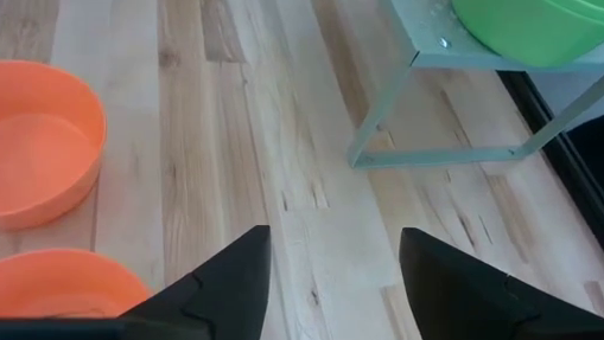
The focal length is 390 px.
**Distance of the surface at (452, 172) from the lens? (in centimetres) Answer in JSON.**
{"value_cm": 37.6}

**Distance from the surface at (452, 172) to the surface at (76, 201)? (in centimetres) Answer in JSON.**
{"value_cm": 32.3}

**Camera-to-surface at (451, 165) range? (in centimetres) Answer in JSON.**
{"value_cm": 38.1}

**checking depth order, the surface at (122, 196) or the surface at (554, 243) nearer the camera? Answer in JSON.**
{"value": "surface at (122, 196)"}

